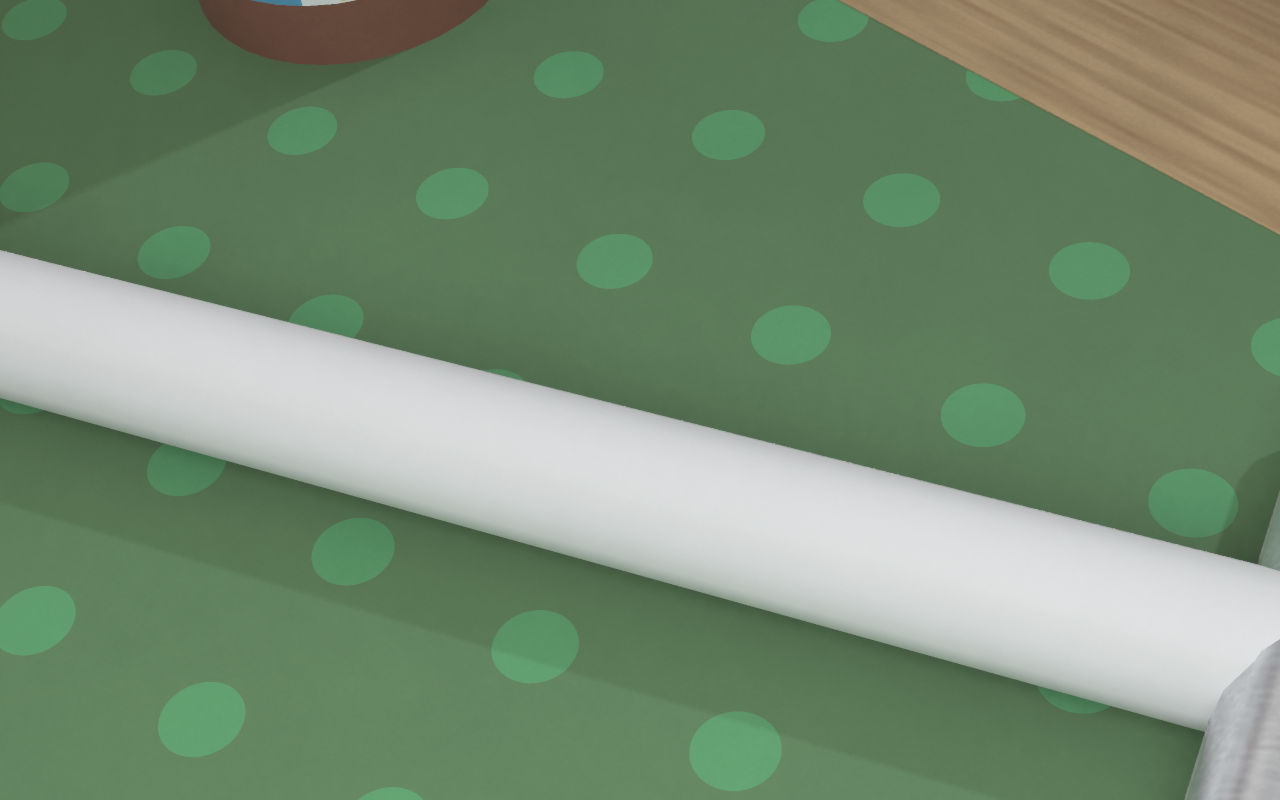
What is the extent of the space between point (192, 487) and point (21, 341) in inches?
1.46

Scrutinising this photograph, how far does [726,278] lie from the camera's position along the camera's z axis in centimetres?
39.6

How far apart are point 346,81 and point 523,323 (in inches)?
3.09

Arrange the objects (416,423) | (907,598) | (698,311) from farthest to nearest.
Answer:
(698,311) > (416,423) > (907,598)

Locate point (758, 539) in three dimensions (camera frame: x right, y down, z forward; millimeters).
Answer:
(17, 20, 330)

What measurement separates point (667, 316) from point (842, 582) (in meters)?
0.081

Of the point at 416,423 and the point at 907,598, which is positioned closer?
the point at 907,598

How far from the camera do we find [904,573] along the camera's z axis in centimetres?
32.3

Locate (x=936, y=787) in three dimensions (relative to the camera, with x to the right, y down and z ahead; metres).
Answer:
(0.043, 0.056, 0.325)

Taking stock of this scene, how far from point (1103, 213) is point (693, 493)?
0.106 metres

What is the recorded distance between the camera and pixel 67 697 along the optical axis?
353 mm

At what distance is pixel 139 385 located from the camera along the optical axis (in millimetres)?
367

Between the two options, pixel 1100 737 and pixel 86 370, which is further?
pixel 86 370

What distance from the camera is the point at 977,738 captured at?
0.329 m

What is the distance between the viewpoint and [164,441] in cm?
37.5

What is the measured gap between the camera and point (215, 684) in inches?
13.85

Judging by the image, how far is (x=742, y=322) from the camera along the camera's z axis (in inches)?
15.31

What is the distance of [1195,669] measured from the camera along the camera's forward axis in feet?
1.013

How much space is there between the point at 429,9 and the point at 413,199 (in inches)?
1.83

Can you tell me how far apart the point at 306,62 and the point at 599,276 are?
88 mm

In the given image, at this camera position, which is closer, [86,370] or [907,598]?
[907,598]

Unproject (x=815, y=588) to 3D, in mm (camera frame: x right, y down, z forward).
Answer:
(26, 27, 329)

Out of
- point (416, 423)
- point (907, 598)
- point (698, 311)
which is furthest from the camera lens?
point (698, 311)
